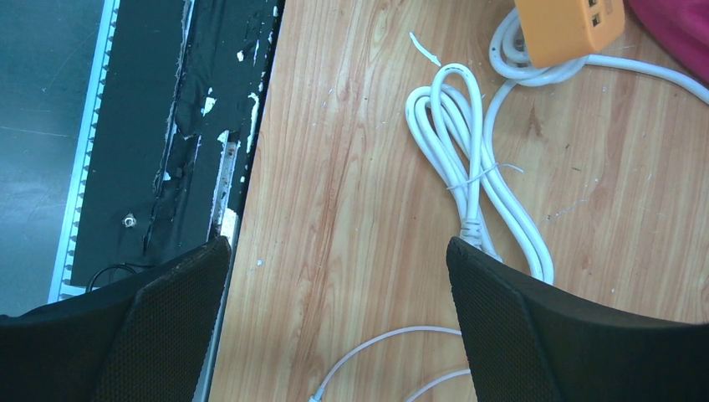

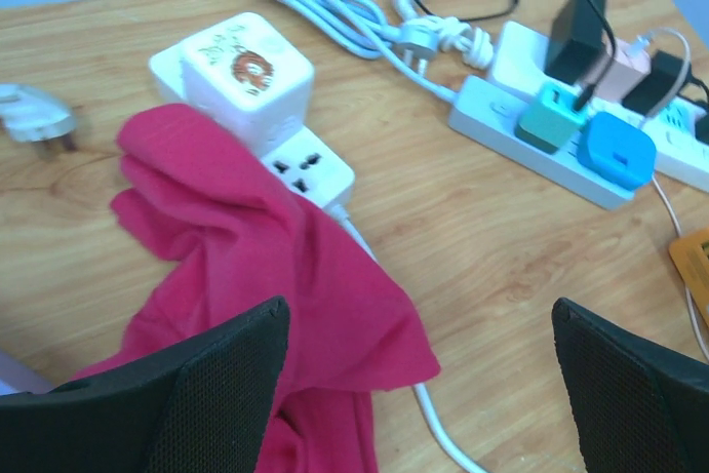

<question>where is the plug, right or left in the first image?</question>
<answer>right</answer>
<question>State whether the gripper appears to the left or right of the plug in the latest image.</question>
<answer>left</answer>
